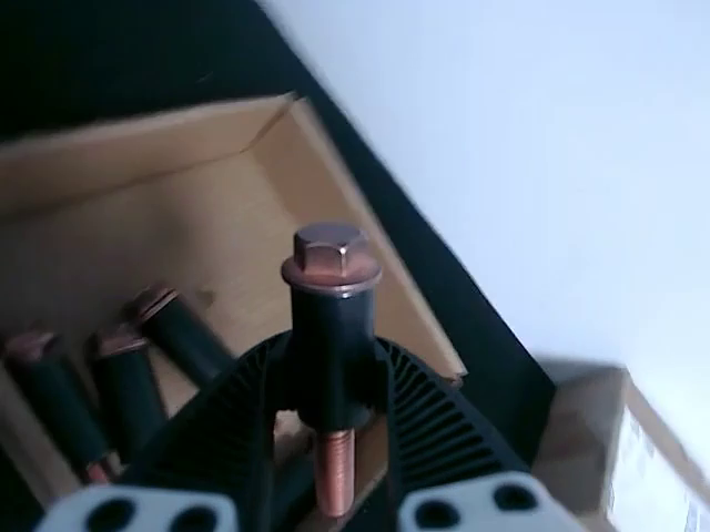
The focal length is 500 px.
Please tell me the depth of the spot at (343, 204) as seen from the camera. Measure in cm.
28.4
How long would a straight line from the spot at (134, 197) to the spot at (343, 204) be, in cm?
10.8
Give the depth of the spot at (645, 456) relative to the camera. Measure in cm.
32.8
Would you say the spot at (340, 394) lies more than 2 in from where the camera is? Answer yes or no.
Yes.
